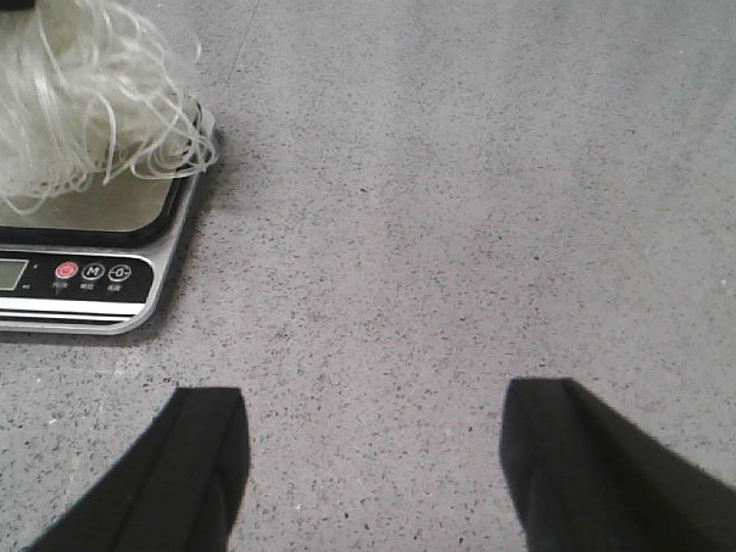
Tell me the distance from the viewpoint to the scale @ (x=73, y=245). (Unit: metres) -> The depth is 0.342 metres.
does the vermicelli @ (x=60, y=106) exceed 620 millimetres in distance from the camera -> no
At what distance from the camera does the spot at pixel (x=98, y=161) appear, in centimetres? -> Estimated at 35.4 centimetres.
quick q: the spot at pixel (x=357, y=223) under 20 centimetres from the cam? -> no
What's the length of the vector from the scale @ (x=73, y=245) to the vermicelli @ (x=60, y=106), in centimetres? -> Close to 7.8 centimetres.
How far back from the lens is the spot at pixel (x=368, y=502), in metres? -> The spot at pixel (x=368, y=502) sits about 0.279 metres away.
